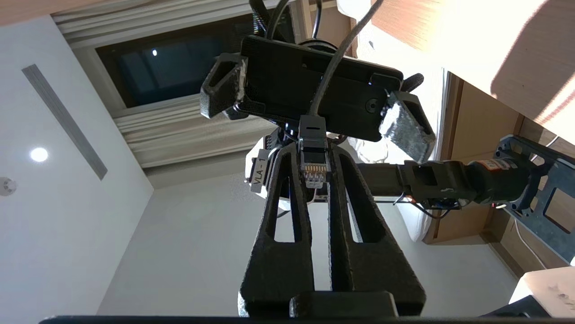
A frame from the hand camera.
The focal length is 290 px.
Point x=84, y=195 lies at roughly 2.57 m from the camera.
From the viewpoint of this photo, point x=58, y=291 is 2.12 m away.
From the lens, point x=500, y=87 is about 0.49 m away.
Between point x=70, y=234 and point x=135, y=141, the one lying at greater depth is point x=135, y=141.
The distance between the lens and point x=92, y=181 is 2.69 m.
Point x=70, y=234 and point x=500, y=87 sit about 2.90 m from each other.
